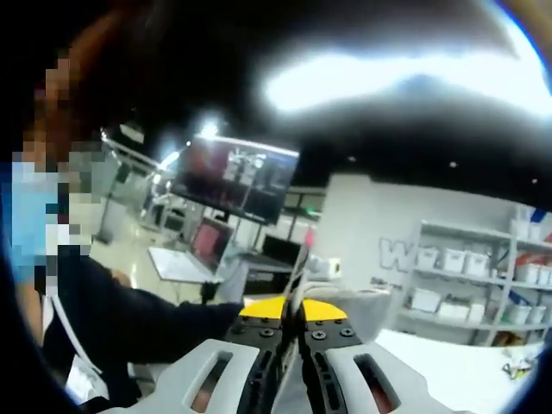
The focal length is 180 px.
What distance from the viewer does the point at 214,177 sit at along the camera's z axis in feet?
2.652

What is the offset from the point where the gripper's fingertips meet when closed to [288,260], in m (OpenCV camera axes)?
(-0.013, 0.849, 3.489)

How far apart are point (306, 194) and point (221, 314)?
4.192m

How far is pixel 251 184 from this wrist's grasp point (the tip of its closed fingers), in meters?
0.708

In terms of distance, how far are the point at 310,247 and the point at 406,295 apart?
1.771 m

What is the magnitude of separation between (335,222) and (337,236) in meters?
0.241

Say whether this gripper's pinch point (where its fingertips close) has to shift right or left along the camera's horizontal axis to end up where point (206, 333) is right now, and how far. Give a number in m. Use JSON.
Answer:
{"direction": "left", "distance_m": 0.160}

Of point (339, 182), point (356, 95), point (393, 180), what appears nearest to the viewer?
point (356, 95)

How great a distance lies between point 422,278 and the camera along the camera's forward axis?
6.617ft

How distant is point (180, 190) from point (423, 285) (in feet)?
9.759

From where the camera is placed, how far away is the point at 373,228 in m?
2.757

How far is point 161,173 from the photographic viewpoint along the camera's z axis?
4672mm

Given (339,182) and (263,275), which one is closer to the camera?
(263,275)

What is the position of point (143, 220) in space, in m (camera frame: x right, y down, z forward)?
(-4.610, 0.167, 4.489)

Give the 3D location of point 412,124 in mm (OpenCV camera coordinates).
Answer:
(1544, -1127, 1693)

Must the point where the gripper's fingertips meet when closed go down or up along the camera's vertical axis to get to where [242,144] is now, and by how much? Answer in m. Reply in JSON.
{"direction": "up", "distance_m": 0.394}

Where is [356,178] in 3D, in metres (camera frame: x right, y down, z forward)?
(1.200, -0.638, 3.045)

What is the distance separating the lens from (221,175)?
2.644ft

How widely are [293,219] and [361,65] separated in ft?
11.974

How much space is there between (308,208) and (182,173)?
11.749 ft

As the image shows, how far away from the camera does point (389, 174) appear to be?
9.121 ft

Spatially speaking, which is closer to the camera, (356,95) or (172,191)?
(172,191)

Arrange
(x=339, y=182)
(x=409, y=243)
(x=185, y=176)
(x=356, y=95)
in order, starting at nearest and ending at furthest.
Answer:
(x=185, y=176), (x=356, y=95), (x=409, y=243), (x=339, y=182)

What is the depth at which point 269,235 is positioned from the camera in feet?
15.104

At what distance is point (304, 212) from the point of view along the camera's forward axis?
429.5cm

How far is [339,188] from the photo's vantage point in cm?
315.2

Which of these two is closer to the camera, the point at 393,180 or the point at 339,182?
the point at 393,180
